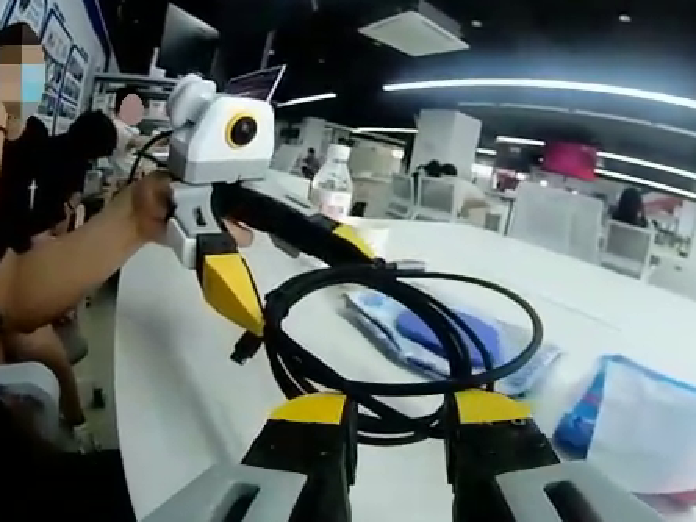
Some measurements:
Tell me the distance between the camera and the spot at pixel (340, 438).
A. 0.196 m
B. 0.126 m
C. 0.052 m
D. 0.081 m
D
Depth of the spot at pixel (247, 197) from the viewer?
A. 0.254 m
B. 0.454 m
A
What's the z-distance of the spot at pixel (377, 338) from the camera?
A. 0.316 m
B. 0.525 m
A
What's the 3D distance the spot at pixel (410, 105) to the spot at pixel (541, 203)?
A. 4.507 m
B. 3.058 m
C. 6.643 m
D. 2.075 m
A
